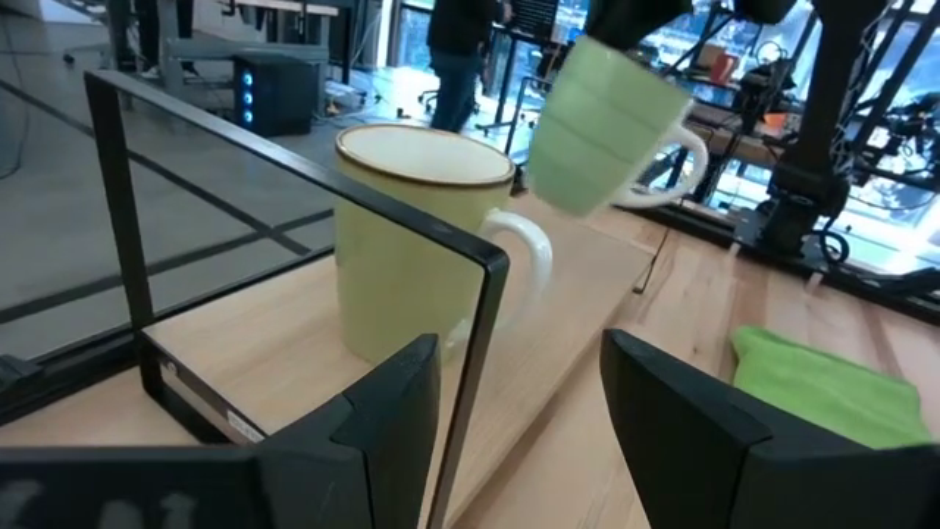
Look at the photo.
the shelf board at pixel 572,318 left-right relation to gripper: Right.
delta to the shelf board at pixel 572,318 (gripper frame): 6.3 cm to the right, 10.4 cm down, 23.4 cm forward.
